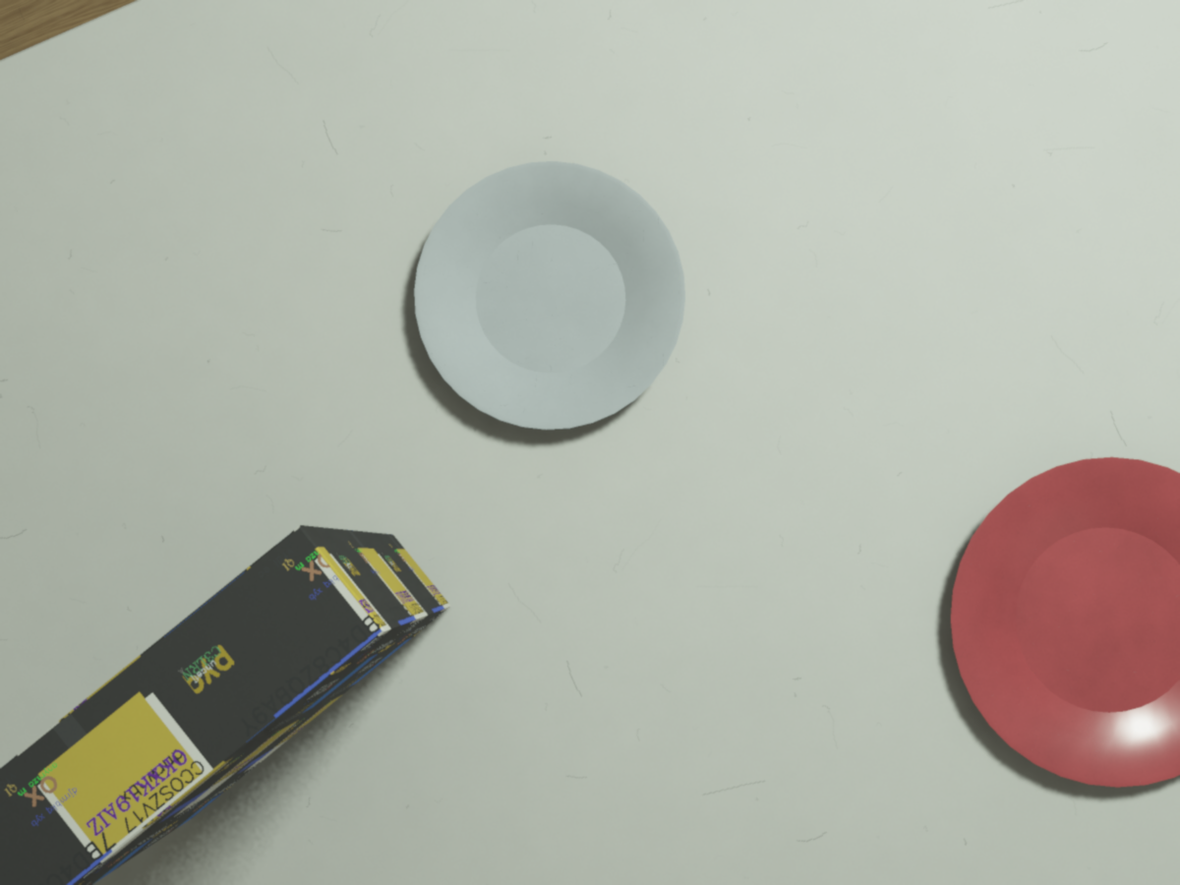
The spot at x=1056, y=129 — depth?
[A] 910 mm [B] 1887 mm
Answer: A
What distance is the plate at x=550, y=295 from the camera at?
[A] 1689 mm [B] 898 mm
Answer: B
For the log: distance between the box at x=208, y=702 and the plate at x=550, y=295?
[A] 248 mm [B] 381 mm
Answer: B
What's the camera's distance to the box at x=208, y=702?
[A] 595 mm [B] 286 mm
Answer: A
